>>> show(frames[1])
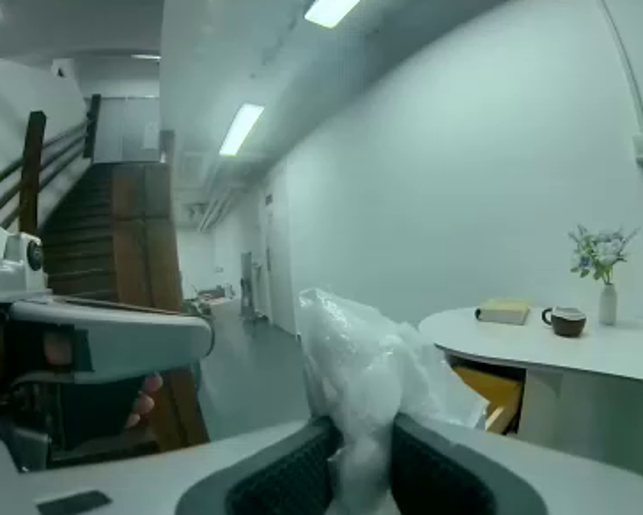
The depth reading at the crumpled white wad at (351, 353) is 0.1 m.
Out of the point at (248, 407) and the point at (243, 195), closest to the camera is the point at (248, 407).
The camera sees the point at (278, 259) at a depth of 3.4 m.
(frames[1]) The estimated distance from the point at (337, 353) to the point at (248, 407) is 1.9 m.
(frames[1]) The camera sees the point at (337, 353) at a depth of 0.1 m.
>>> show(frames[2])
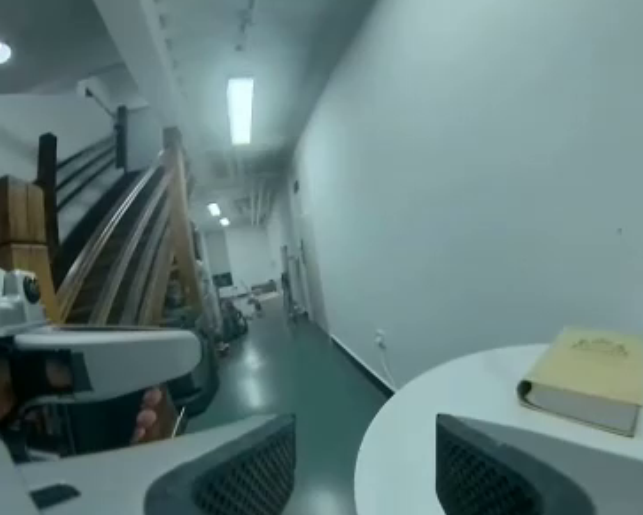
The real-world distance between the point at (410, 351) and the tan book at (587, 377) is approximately 1.0 m.
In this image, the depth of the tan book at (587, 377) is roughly 0.2 m.
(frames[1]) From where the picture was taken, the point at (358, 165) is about 1.9 m away.
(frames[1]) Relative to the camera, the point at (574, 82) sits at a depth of 0.7 m.
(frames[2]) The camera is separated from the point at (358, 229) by 1.6 m.
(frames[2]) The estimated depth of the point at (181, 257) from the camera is 2.3 m.
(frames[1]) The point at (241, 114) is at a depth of 2.2 m.
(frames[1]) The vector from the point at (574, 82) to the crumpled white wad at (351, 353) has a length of 1.3 m.
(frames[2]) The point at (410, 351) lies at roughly 1.2 m from the camera.
